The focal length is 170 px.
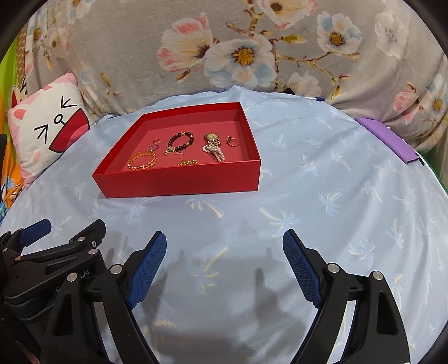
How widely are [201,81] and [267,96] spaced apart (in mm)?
216

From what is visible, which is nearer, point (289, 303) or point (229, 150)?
point (289, 303)

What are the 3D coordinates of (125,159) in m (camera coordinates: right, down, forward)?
(-0.195, -0.057, 0.297)

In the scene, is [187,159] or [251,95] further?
[251,95]

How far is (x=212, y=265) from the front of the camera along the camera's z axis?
16.0cm

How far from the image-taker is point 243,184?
22.2cm

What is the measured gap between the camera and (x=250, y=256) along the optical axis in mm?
164

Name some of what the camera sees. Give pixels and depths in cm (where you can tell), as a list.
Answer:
- gold chain bangle (142,160)
- cat-face pillow (42,132)
- shallow red box (179,182): 21.5 cm
- grey floral blanket (252,42): 36.1 cm
- small gold chain (187,162)
- gold watch (212,138): 31.2 cm

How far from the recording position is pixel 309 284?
0.234ft

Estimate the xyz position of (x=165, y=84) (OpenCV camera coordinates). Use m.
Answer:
(-0.198, -0.345, 0.479)

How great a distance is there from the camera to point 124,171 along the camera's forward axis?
7.86 inches

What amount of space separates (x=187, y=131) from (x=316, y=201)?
28.9 centimetres

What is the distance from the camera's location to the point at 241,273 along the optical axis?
5.97 inches

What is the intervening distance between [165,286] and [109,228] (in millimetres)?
117

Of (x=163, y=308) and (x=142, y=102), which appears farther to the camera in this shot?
(x=142, y=102)

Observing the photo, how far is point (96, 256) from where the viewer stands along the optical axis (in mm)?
78

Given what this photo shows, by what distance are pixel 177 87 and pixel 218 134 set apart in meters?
0.297

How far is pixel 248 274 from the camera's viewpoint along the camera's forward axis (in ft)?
0.493
